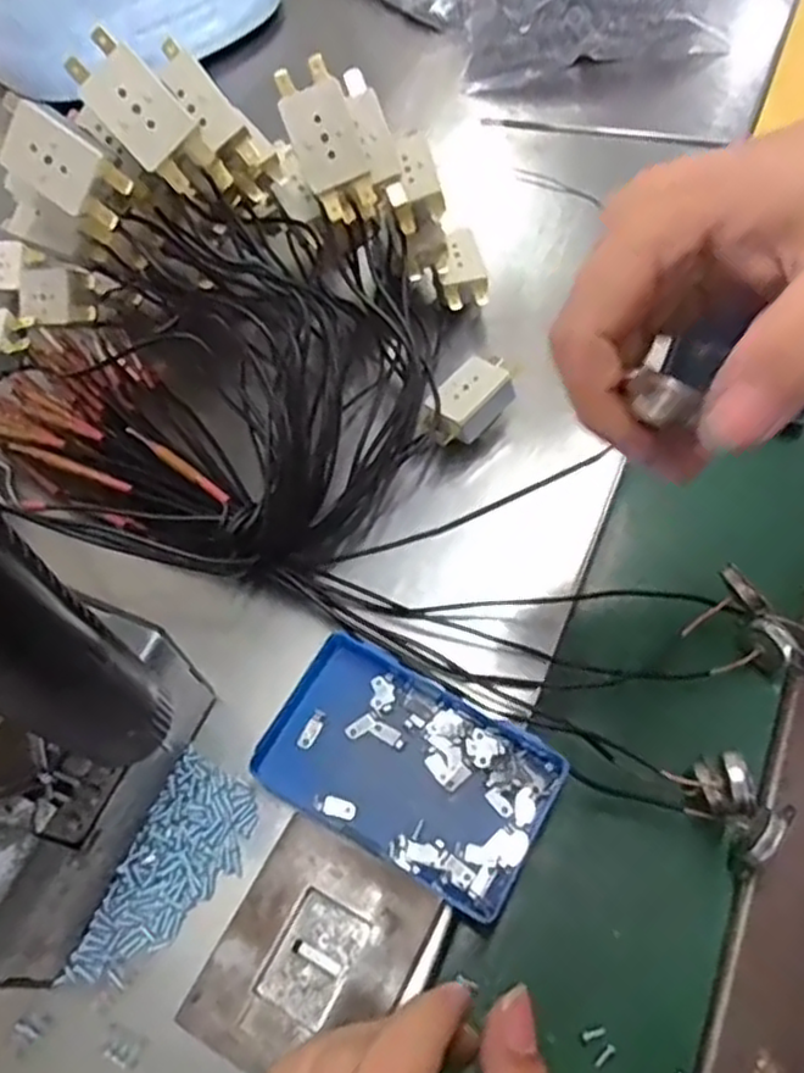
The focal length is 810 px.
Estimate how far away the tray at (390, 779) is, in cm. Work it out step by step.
Edge pixels: (291, 693), (531, 846)
Physical span ≈ 11.9 cm
Span in the image = √((531 − 291)² + (846 − 693)²) = 285 px
Depth = focal length × physical span ÷ span in the image = 810 × 11.9 ÷ 285 = 33.8 cm
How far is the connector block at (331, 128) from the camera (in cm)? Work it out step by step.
Edge pixels: (311, 56), (368, 217)
Physical span ≈ 7.1 cm
Span in the image = √((368 − 311)² + (217 − 56)²) = 171 px
Depth = focal length × physical span ÷ span in the image = 810 × 7.1 ÷ 171 = 33.6 cm
